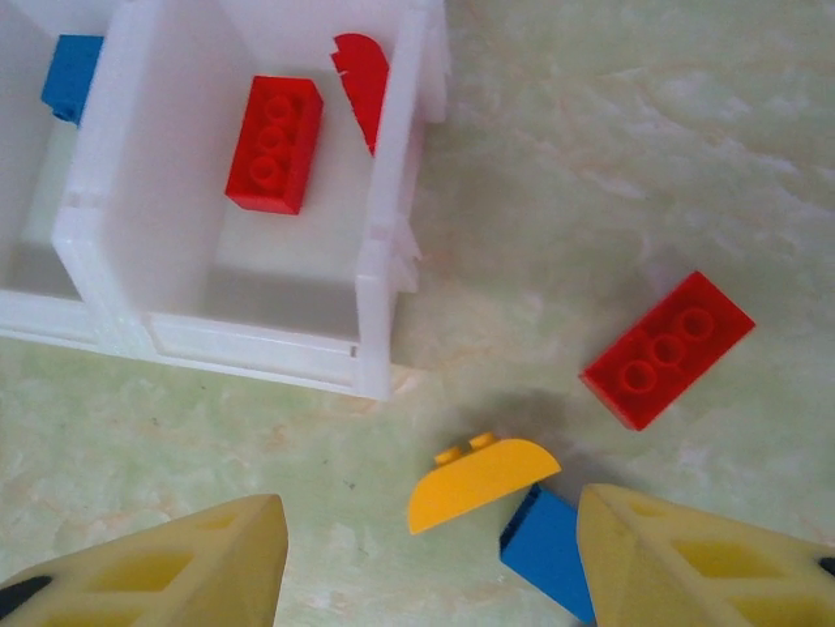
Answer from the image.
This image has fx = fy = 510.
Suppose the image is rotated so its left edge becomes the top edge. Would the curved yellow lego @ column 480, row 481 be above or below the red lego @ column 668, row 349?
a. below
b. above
b. above
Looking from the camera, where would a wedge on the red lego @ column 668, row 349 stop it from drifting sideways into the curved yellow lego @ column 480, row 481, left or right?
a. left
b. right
a. left
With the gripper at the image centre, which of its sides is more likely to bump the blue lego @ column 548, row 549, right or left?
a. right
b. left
a. right
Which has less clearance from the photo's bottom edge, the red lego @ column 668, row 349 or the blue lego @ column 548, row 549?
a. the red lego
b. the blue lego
b. the blue lego
